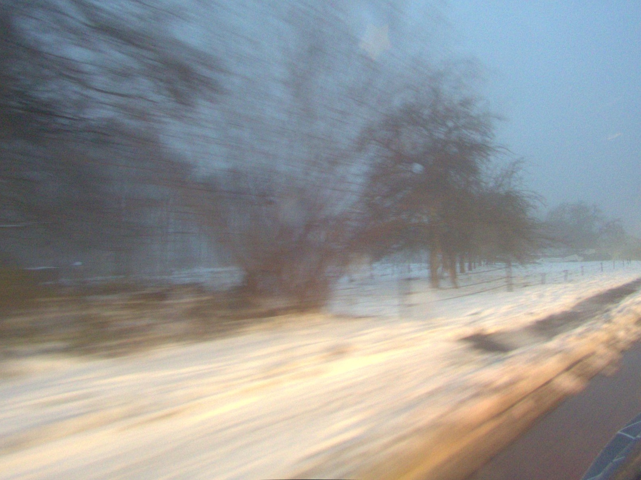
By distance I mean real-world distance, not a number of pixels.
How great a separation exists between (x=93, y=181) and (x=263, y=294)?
332 cm

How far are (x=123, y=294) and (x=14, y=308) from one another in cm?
141

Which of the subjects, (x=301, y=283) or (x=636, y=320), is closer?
(x=301, y=283)

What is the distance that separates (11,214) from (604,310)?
11117 mm

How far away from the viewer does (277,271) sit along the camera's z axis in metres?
6.29

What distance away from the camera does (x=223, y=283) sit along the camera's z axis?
6312 mm

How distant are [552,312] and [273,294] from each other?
18.6 ft

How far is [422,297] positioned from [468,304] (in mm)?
3137

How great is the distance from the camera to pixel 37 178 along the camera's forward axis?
27.8 feet

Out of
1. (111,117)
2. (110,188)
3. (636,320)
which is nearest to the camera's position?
(111,117)

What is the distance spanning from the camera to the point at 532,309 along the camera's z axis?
8011mm

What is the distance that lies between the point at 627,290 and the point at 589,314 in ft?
15.6

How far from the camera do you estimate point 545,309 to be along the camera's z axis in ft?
26.8

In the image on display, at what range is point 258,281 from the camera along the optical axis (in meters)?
6.35

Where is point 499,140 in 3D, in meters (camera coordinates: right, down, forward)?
(6.16, -3.31, 13.87)

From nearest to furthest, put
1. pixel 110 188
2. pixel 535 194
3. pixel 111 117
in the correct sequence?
pixel 111 117 < pixel 110 188 < pixel 535 194

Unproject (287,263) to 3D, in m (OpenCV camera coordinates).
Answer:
(-0.52, 0.35, 6.23)

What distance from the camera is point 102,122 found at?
395 centimetres

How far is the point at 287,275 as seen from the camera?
19.0 ft

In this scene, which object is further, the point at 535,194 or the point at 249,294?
the point at 535,194

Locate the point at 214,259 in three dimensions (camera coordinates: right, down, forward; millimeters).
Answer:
(-1239, 220, 4609)

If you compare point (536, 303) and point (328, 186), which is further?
point (536, 303)

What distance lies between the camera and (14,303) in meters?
4.79
